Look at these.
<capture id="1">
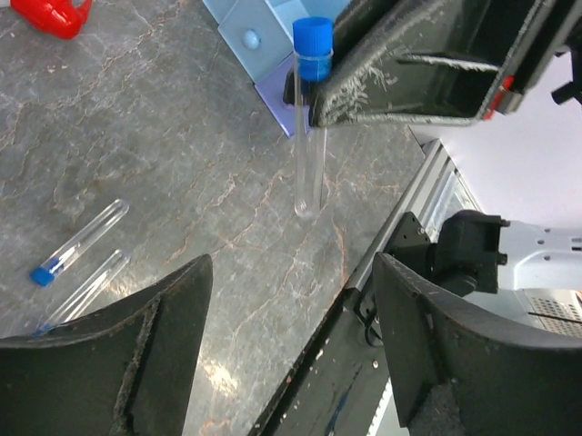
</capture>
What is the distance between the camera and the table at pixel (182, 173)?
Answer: Roughly 0.334 m from the viewpoint.
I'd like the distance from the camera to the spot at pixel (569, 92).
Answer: It's about 0.207 m away.
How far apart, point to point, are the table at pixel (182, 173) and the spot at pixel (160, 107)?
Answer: roughly 0.065 m
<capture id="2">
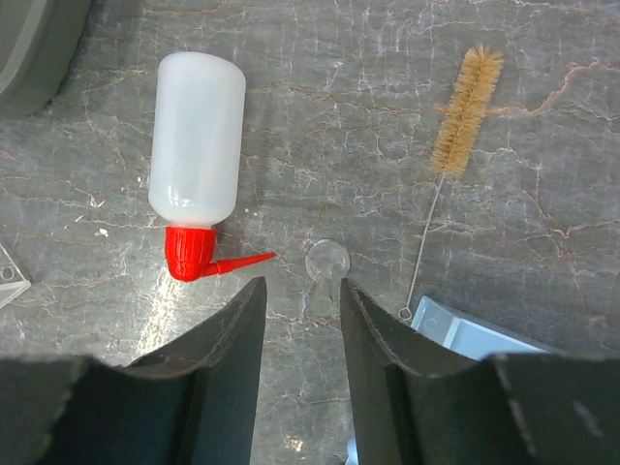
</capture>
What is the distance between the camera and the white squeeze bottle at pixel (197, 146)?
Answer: 0.243 m or so.
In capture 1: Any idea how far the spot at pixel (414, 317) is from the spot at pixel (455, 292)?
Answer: approx 0.331 m
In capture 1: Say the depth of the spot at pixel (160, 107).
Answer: Maybe 0.333 m.
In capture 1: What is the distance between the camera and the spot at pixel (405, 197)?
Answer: Roughly 0.562 m.
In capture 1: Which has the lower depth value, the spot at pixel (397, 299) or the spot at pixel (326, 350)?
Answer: Looks like the spot at pixel (397, 299).
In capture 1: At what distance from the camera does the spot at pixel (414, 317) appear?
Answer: 0.096 m, roughly.
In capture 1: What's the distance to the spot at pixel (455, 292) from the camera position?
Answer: Estimated at 0.389 m.
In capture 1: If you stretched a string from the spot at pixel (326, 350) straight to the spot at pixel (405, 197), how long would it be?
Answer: 0.281 m or so.
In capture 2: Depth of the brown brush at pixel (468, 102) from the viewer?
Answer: That's 0.263 m.
